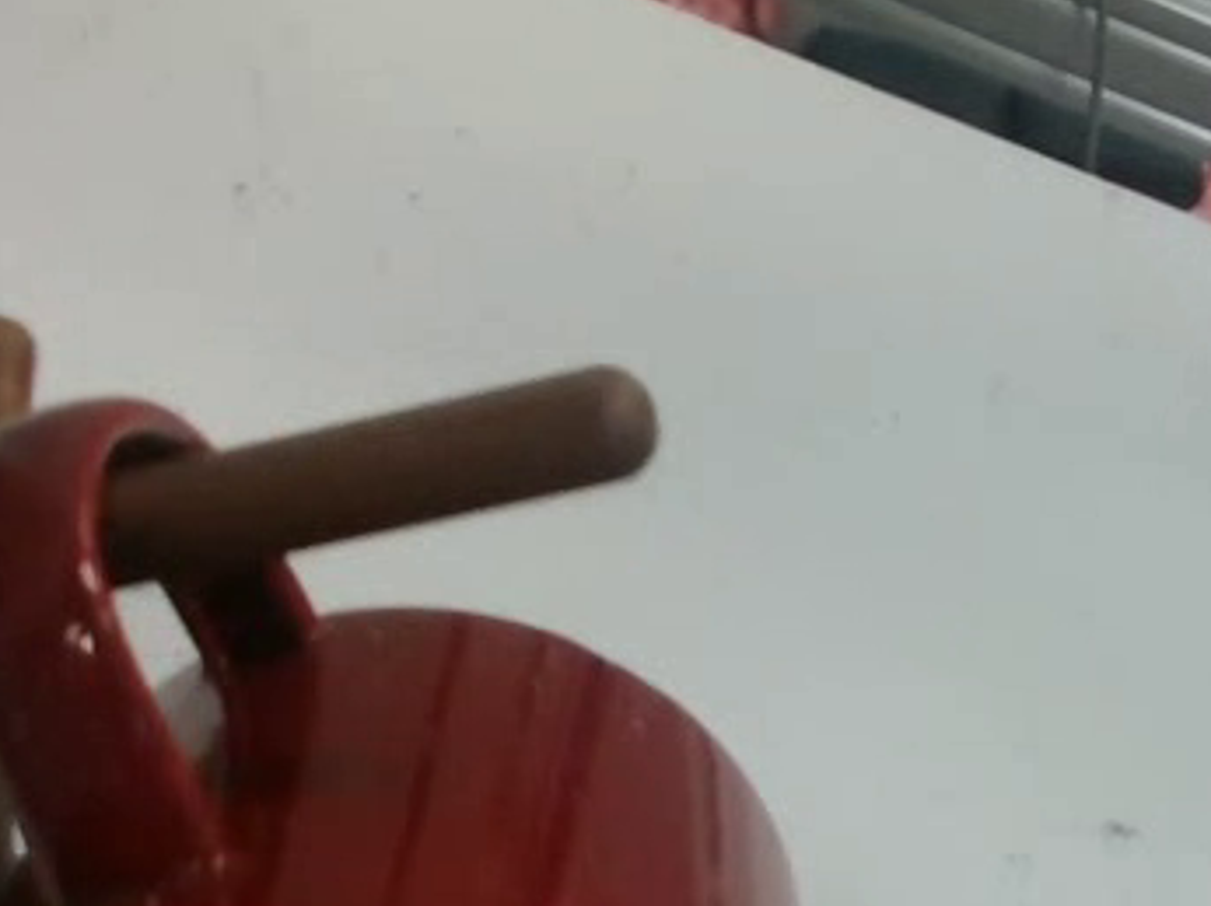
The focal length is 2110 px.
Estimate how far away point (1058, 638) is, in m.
0.565
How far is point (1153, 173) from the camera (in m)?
0.937
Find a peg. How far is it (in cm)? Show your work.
Pixel: (386, 480)
Edges: (111, 534), (651, 417)
Size in pixels = √((651 − 111)² + (534 − 417)²) = 553 px
Real size ≈ 4.6 cm
Depth = focal length × real size ÷ size in pixels = 2110 × 4.6 ÷ 553 = 17.6 cm
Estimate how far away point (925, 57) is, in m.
0.910
